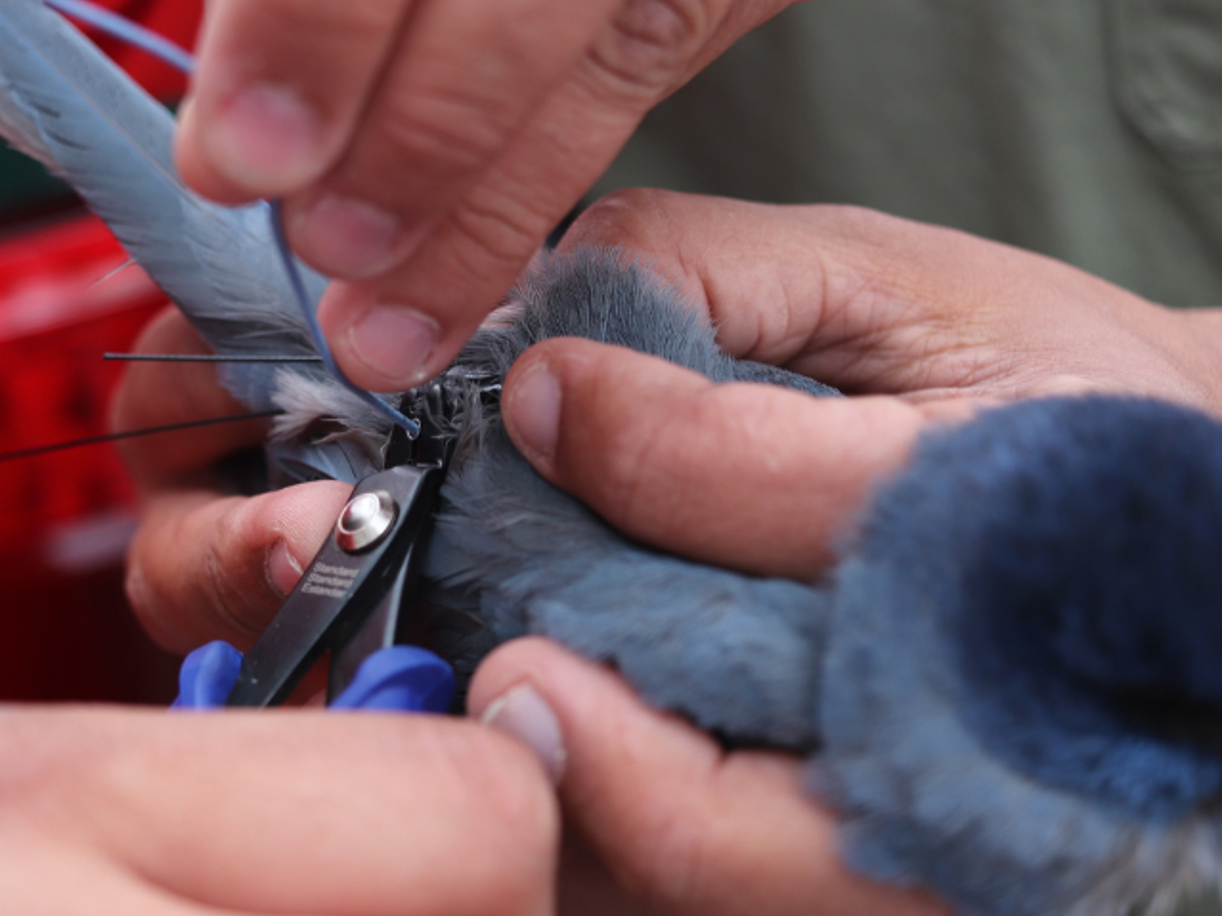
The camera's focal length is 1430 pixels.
How far into the scene is the scissors, counting from the camera? No need to be exact. 0.14 meters.
what depth is the gray feather @ <113, 165> at
No need to be exact. 0.16 meters.
